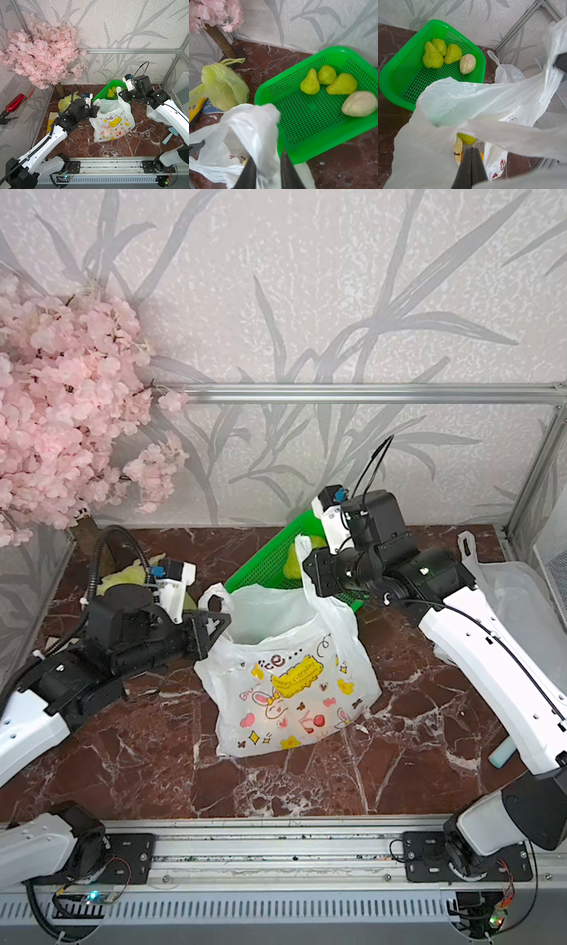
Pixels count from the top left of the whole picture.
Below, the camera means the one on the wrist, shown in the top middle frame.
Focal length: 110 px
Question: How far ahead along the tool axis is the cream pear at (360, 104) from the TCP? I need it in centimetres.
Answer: ~21.1 centimetres

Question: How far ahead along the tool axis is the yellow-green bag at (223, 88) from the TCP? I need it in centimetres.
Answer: ~32.0 centimetres

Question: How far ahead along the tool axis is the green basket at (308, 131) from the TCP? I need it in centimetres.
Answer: ~22.7 centimetres

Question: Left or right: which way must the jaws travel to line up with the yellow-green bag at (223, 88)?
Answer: left

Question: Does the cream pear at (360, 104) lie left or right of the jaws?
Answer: right

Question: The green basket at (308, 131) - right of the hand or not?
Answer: yes

